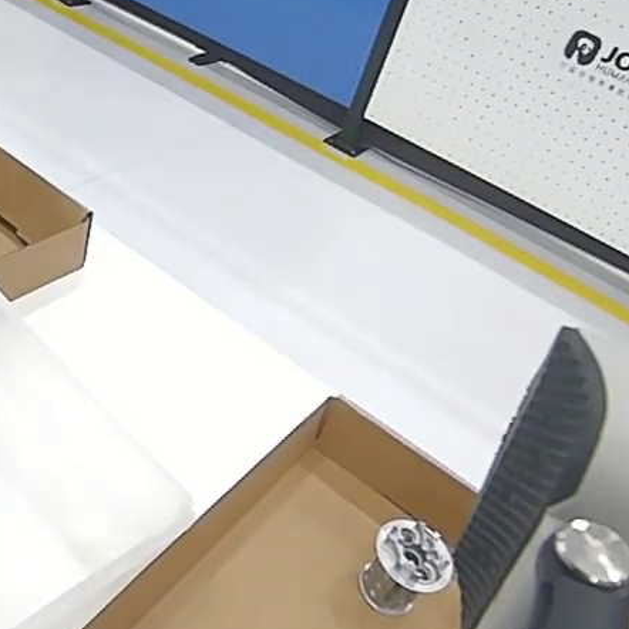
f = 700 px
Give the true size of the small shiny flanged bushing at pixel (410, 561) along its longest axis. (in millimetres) 72 mm
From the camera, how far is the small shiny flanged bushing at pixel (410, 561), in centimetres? 49.5 cm
